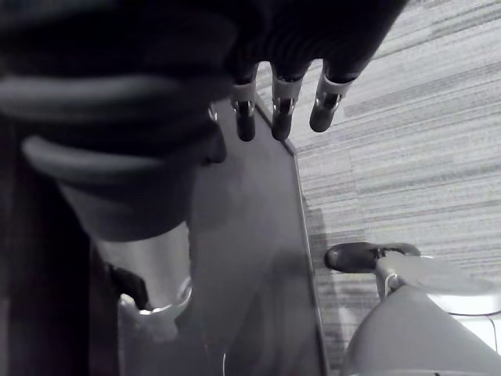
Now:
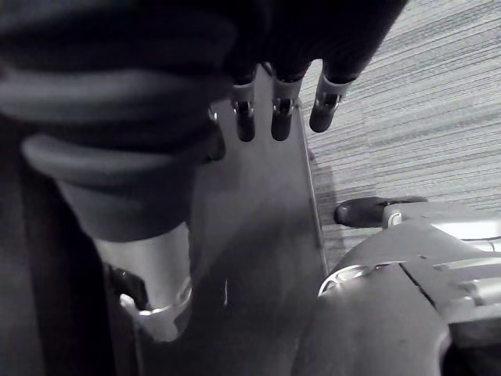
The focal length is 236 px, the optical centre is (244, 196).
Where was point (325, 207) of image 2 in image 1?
[316, 249]
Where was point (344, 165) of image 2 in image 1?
[334, 209]
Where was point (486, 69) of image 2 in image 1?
[464, 129]
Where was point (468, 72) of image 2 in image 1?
[447, 131]
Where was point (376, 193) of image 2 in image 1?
[366, 238]
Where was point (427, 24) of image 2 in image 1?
[409, 88]
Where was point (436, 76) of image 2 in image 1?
[418, 133]
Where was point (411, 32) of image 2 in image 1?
[394, 93]
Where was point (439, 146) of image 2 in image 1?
[424, 196]
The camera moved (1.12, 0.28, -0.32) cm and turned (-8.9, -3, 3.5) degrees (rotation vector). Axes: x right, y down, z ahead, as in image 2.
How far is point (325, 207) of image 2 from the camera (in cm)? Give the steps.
Same point in image 1: (316, 249)
Lens distortion: small
With the camera's turn undone = (316, 249) rotated by (8.9, 3, -3.5) degrees = (330, 207)
Parallax in x = 330 - 325 = 5 px, too small to triangulate
Depth by eye ≈ 63.7 cm
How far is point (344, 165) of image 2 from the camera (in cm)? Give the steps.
Same point in image 1: (334, 209)
Lens distortion: small
With the camera's turn undone = (334, 209) rotated by (8.9, 3, -3.5) degrees = (349, 166)
Parallax in x = 349 - 344 = 5 px, too small to triangulate
Depth by eye ≈ 62.0 cm
